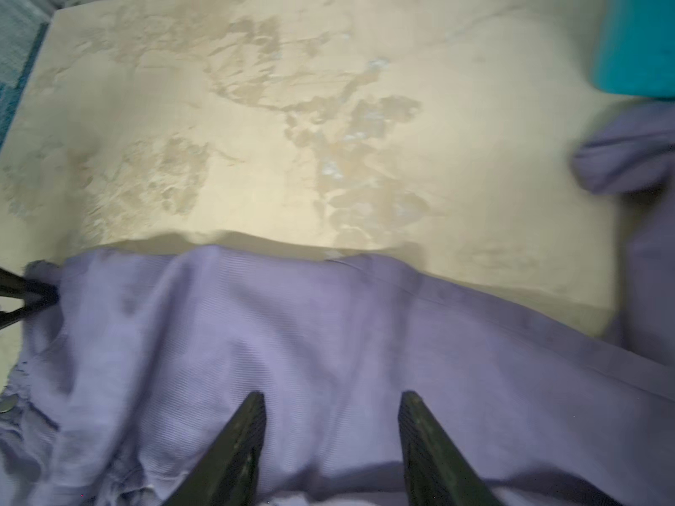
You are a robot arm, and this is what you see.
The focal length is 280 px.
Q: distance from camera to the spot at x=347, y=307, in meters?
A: 0.219
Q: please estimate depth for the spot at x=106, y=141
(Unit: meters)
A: 0.363
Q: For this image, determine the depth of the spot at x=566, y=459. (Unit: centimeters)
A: 16.9
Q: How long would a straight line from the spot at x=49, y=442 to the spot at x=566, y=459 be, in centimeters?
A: 41.6
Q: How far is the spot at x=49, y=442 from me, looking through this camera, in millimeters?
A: 262
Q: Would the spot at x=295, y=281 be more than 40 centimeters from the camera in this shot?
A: No
